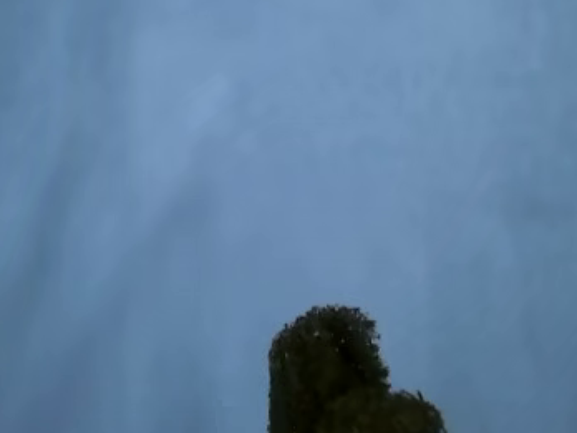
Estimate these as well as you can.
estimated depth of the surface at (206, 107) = 17.4 centimetres
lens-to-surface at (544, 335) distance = 17.6 centimetres
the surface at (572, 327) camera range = 17.7 centimetres
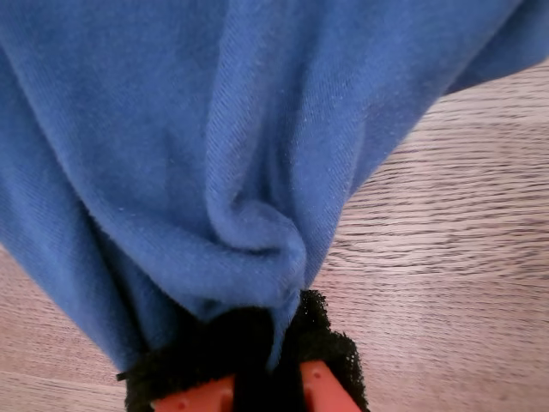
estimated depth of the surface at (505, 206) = 13.2 centimetres
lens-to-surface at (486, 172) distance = 12.6 centimetres
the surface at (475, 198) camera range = 13.1 centimetres
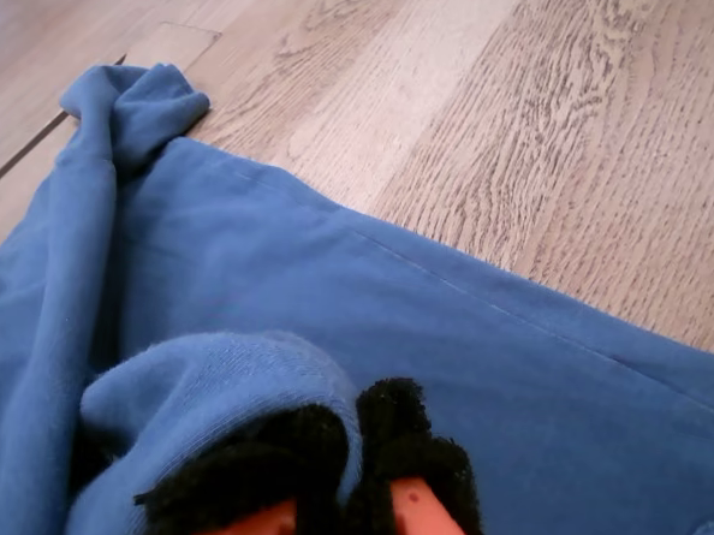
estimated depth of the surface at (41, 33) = 37.9 centimetres
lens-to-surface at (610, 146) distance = 16.4 centimetres
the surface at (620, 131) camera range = 16.6 centimetres
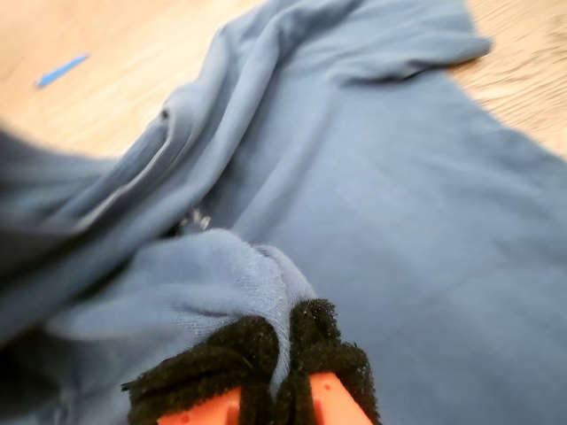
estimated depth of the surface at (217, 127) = 21.4 centimetres
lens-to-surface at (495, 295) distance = 15.0 centimetres
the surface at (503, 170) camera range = 17.1 centimetres
